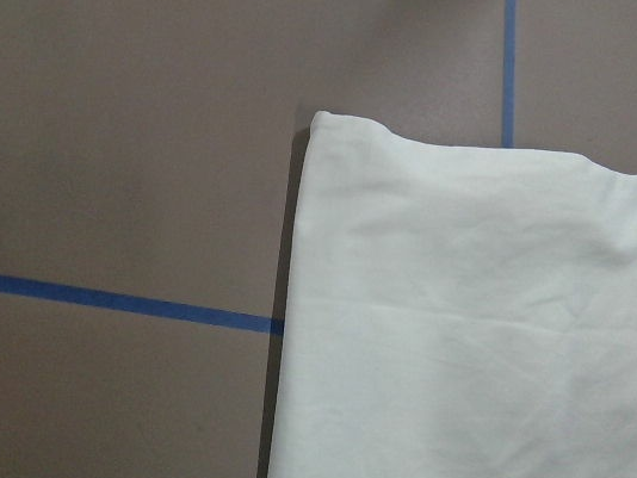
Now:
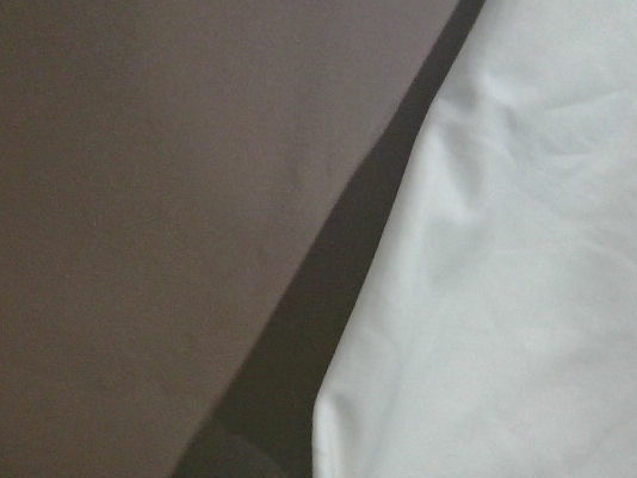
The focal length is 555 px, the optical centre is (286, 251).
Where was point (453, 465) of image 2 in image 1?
out of view
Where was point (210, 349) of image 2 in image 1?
out of view
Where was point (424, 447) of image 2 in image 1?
out of view
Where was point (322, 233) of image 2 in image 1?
out of view
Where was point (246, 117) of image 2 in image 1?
out of view
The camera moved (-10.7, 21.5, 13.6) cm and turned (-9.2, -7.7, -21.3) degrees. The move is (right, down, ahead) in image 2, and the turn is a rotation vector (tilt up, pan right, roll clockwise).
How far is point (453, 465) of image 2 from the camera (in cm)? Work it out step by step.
Same point in image 1: out of view, so can't triangulate
Estimated depth ≈ 19.3 cm
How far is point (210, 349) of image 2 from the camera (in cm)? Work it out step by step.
Same point in image 1: out of view, so can't triangulate
Estimated depth ≈ 19.6 cm
